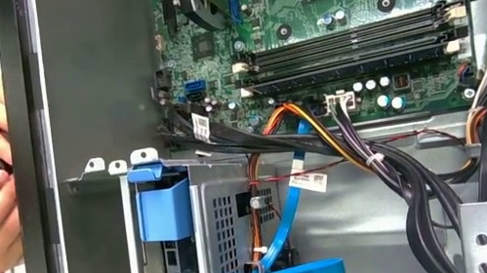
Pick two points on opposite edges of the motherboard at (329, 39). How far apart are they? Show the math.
Actual span: about 24.6 cm
Edges: (155, 39), (467, 39)
Span in the image = 467 - 155 = 312 px
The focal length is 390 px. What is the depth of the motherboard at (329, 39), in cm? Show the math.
Depth = focal length * actual span / span in the image = 390 * 24.6 / 312 = 30.8 cm
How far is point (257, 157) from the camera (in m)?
0.270
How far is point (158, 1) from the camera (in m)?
0.357
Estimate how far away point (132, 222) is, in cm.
21.0
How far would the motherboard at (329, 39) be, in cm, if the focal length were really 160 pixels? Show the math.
Depth = focal length * actual span / span in the image = 160 * 24.6 / 312 = 12.6 cm
